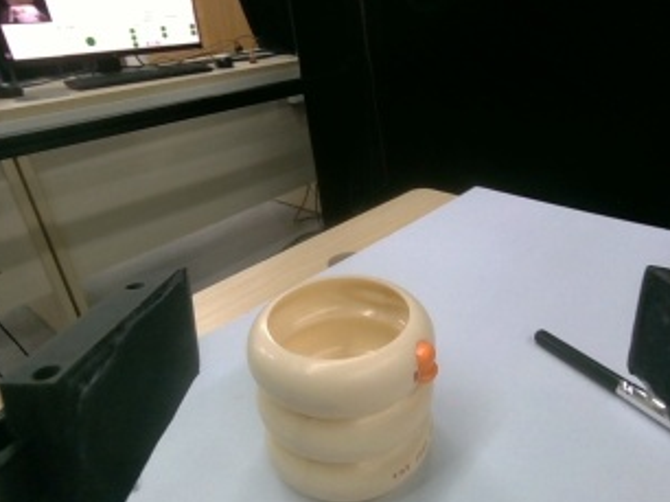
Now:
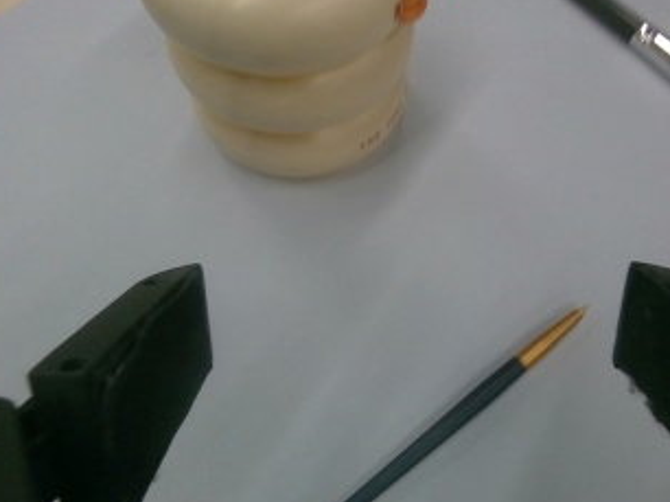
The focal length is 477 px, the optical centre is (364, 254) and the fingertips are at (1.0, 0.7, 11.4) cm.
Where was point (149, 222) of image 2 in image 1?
out of view
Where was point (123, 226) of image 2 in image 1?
out of view
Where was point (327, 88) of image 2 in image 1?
[367, 428]
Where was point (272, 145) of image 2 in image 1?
[323, 472]
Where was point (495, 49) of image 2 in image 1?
[504, 398]
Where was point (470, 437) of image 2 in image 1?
out of view
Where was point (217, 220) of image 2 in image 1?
out of view
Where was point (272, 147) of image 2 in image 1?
[323, 474]
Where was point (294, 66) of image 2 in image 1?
[343, 411]
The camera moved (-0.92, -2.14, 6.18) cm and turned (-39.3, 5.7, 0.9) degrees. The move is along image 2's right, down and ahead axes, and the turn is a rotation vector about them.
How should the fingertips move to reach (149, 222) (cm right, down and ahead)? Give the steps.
Same point in image 1: out of view, so can't triangulate
Estimated depth: about 21.8 cm
Right of the camera = (x - centre x) * depth / focal length = (149 - 364) * 21.8 / 477 = -9.8 cm
Down from the camera = (y - centre y) * depth / focal length = (222 - 254) * 21.8 / 477 = -1.5 cm
Offset = (right, down, depth) - fingertips = (-9.8, -1.5, 21.8) - (1.0, 0.7, 11.4) = (-10.8, -2.2, 10.4) cm
Between the fingers? no
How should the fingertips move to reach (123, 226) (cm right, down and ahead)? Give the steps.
Same point in image 1: out of view, so can't triangulate
Estimated depth: about 21.6 cm
Right of the camera = (x - centre x) * depth / focal length = (123 - 364) * 21.6 / 477 = -10.9 cm
Down from the camera = (y - centre y) * depth / focal length = (226 - 254) * 21.6 / 477 = -1.3 cm
Offset = (right, down, depth) - fingertips = (-10.9, -1.3, 21.6) - (1.0, 0.7, 11.4) = (-11.9, -2.0, 10.2) cm
Between the fingers? no
